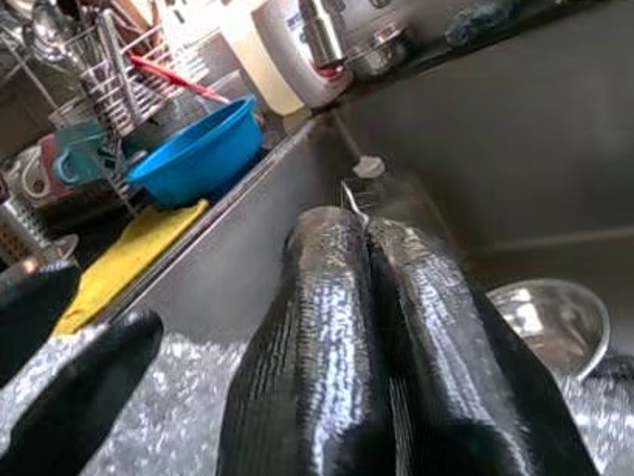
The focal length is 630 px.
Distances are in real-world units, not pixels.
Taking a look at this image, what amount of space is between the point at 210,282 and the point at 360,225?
1.566ft

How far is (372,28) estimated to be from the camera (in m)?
0.646

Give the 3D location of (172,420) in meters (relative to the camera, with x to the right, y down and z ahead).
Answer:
(-0.053, 0.067, 0.226)

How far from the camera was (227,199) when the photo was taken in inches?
23.05

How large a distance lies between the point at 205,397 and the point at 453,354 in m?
0.178

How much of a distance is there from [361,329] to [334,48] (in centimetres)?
38.0

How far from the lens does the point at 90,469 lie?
23.8 centimetres

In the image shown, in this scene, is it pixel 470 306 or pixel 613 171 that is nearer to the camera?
pixel 470 306

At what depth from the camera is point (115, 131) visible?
72.2cm

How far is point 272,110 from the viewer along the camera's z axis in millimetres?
753

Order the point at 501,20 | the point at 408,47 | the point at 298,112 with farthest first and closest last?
the point at 298,112
the point at 408,47
the point at 501,20

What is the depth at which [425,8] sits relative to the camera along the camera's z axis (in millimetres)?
601

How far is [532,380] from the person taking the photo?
0.205ft

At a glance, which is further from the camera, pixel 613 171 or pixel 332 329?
pixel 613 171

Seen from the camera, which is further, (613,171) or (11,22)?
(11,22)

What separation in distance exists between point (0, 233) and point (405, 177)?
1.721 ft

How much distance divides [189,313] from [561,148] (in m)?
0.371

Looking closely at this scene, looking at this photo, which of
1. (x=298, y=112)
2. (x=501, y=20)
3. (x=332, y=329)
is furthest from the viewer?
(x=298, y=112)

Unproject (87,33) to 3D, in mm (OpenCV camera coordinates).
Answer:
(-272, -243, 695)

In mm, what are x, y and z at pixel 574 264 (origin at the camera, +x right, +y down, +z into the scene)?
(243, 24, 585)

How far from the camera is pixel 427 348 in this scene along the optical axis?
6.5cm

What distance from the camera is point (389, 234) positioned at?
8.5 cm

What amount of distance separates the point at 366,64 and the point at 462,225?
0.679 ft
